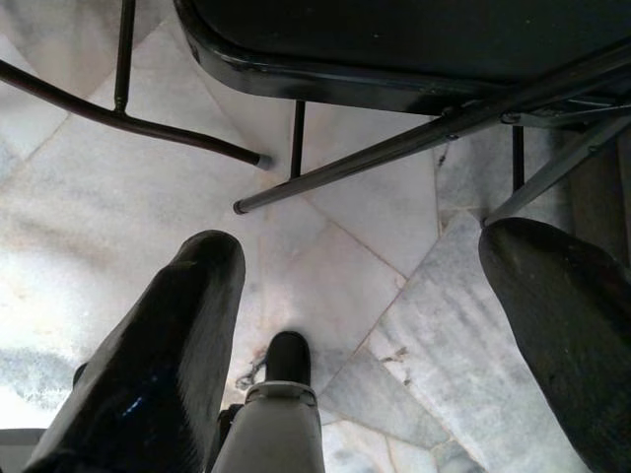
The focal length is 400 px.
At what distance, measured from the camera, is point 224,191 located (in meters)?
0.671

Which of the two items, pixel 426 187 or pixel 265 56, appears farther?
pixel 426 187

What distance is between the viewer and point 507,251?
3.55 inches

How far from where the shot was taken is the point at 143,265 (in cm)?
65.1

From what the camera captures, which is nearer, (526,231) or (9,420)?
(526,231)

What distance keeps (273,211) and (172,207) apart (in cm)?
17.0

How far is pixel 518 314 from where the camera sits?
0.089m

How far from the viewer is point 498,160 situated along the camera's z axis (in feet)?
2.303

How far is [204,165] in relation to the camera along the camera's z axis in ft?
2.216

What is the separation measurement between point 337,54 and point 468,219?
490 mm

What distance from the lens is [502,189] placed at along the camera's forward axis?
69.5 cm

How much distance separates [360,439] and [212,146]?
1.688 feet

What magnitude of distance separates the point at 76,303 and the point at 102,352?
687 mm

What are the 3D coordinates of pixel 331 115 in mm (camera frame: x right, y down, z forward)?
(26, -205, 694)

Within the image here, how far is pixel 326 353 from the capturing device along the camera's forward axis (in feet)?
2.128

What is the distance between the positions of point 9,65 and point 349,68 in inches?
15.91

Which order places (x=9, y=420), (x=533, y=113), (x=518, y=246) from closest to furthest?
(x=518, y=246) → (x=533, y=113) → (x=9, y=420)

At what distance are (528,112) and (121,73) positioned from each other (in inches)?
20.25

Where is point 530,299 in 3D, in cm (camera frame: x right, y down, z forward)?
(4.4, 1.4, 8.2)

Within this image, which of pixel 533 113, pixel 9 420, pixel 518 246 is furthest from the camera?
pixel 9 420

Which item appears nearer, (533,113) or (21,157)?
(533,113)

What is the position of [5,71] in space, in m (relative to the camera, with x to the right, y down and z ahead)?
(-0.340, -0.176, 0.432)

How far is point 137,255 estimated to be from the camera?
0.653 meters
